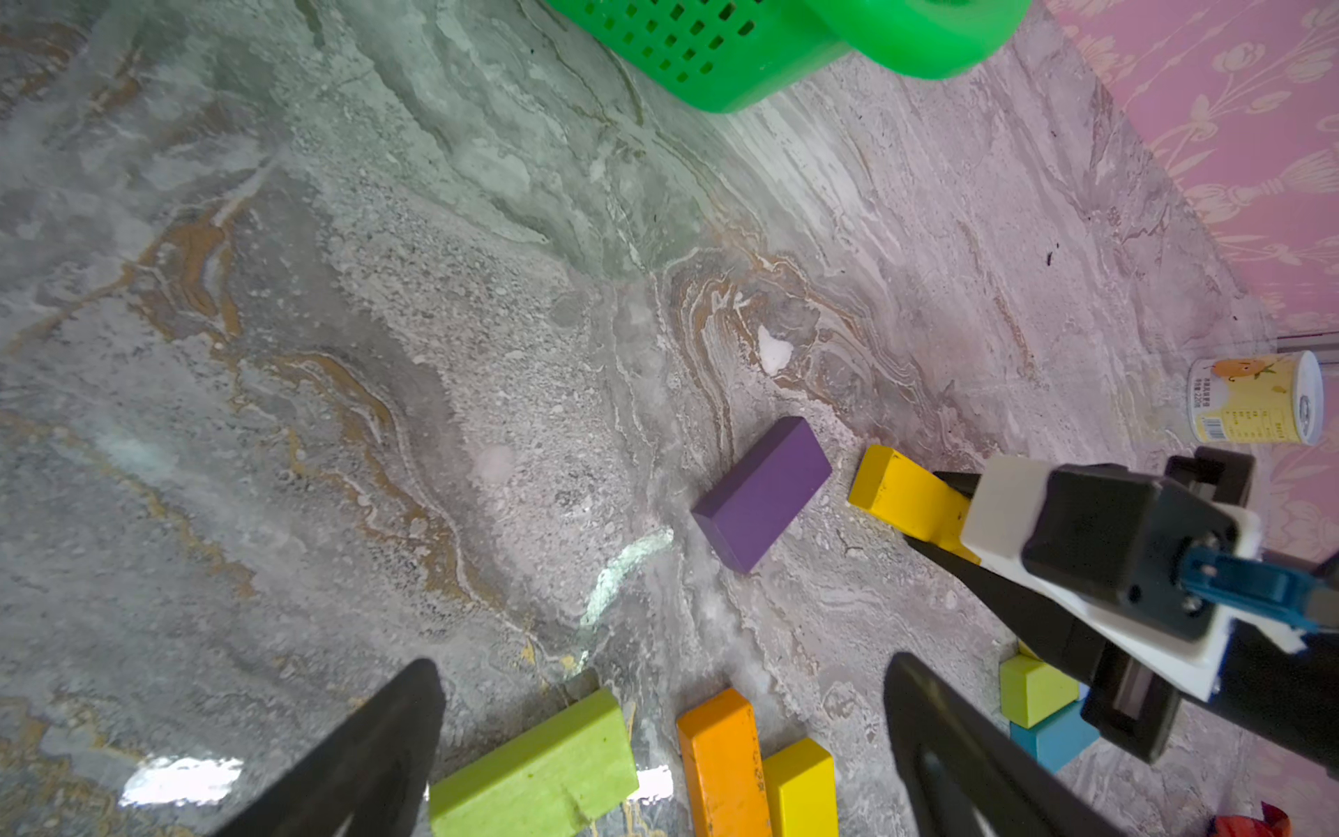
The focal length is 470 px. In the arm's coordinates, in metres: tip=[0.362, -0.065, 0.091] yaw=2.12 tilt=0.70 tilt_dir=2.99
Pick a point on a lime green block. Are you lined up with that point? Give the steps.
Lime green block: pixel (535, 767)
Where the gripper would land, going straight down: (557, 576)
Error right in the image ≈ -0.010 m
Error up in the image ≈ -0.049 m
Image right, in the arm's axes = (cos(yaw), sin(yaw)) = (cos(2.12), sin(2.12)) = (-0.522, 0.853)
Image up, in the arm's axes = (-sin(yaw), cos(yaw)) = (-0.853, -0.522)
Move = error right · image right + error up · image up = -0.010 · (-0.522, 0.853) + (-0.049) · (-0.853, -0.522) = (0.047, 0.017) m
Target = tip + move = (0.362, -0.065) + (0.047, 0.017) = (0.409, -0.048) m
Distance to move = √(0.047² + 0.017²) = 0.050 m
Lined up (within 0.02 m)? 0.050 ≥ 0.02, so no
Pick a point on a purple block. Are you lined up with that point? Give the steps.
Purple block: pixel (761, 494)
Where the gripper would land, going straight down: (557, 576)
Error right in the image ≈ 0.077 m
Error up in the image ≈ 0.024 m
Image right, in the arm's axes = (cos(yaw), sin(yaw)) = (cos(2.12), sin(2.12)) = (-0.522, 0.853)
Image up, in the arm's axes = (-sin(yaw), cos(yaw)) = (-0.853, -0.522)
Move = error right · image right + error up · image up = 0.077 · (-0.522, 0.853) + 0.024 · (-0.853, -0.522) = (-0.061, 0.053) m
Target = tip + move = (0.362, -0.065) + (-0.061, 0.053) = (0.301, -0.012) m
Distance to move = √((-0.061)² + 0.053²) = 0.081 m
Lined up (within 0.02 m)? 0.081 ≥ 0.02, so no
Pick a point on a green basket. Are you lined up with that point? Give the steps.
Green basket: pixel (696, 51)
Where the gripper would land, going straight down: (557, 576)
Error right in the image ≈ 0.034 m
Error up in the image ≈ 0.165 m
Image right, in the arm's axes = (cos(yaw), sin(yaw)) = (cos(2.12), sin(2.12)) = (-0.522, 0.853)
Image up, in the arm's axes = (-sin(yaw), cos(yaw)) = (-0.853, -0.522)
Move = error right · image right + error up · image up = 0.034 · (-0.522, 0.853) + 0.165 · (-0.853, -0.522) = (-0.158, -0.057) m
Target = tip + move = (0.362, -0.065) + (-0.158, -0.057) = (0.204, -0.122) m
Distance to move = √((-0.158)² + (-0.057)²) = 0.168 m
Lined up (within 0.02 m)? 0.168 ≥ 0.02, so no
